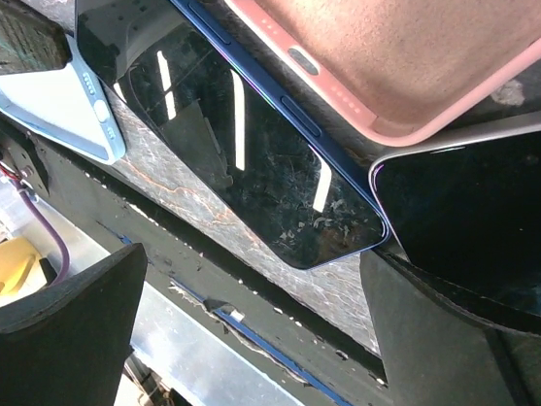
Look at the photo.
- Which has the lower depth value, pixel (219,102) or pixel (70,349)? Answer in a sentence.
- Of the two, pixel (219,102) and pixel (70,349), the one nearest the camera is pixel (70,349).
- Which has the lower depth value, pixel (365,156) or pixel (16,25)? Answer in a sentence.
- Of the two, pixel (365,156) and pixel (16,25), the one nearest the camera is pixel (16,25).
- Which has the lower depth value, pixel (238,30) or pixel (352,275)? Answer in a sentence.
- Of the two, pixel (238,30) and pixel (352,275), the one nearest the camera is pixel (238,30).
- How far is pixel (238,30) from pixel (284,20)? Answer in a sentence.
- distance from pixel (238,30) to pixel (284,20) is roughly 2.1 cm
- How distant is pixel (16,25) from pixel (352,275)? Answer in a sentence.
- The direct distance between pixel (352,275) and pixel (16,25) works out to 14.7 cm.
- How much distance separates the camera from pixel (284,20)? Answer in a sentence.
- Pixel (284,20) lies at roughly 10.6 cm from the camera.
